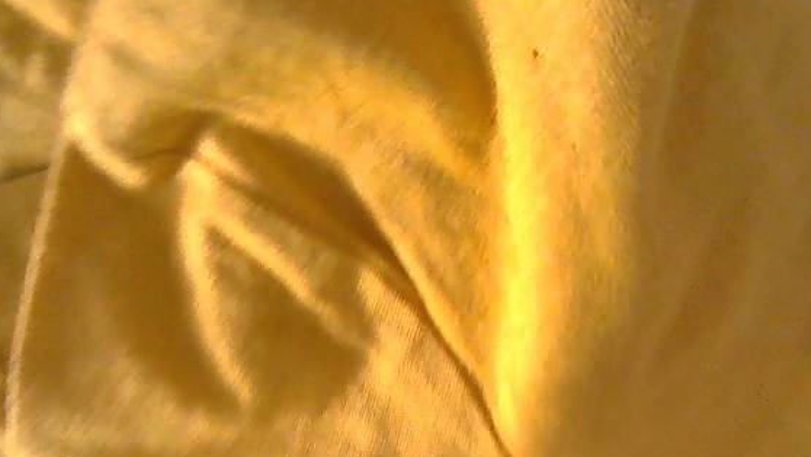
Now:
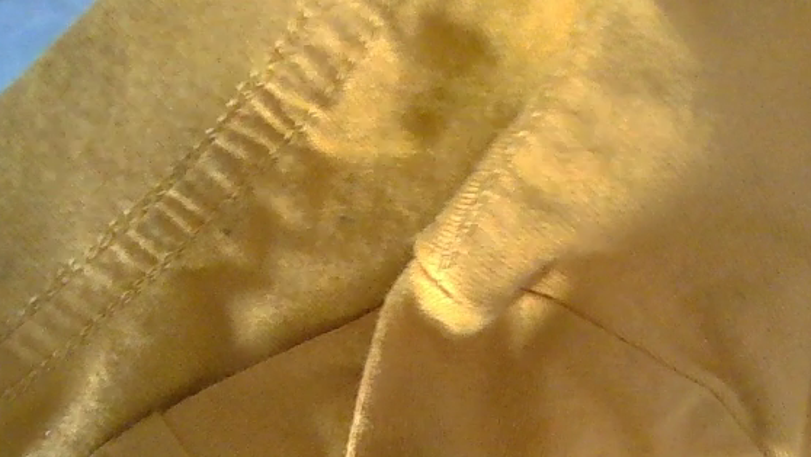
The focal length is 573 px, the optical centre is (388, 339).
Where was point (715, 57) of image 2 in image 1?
out of view
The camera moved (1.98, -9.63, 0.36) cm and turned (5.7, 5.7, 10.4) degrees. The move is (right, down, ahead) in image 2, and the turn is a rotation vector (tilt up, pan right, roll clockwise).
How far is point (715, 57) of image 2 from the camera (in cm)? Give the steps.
Match in image 1: out of view, so can't triangulate
Depth by eye ≈ 8.3 cm
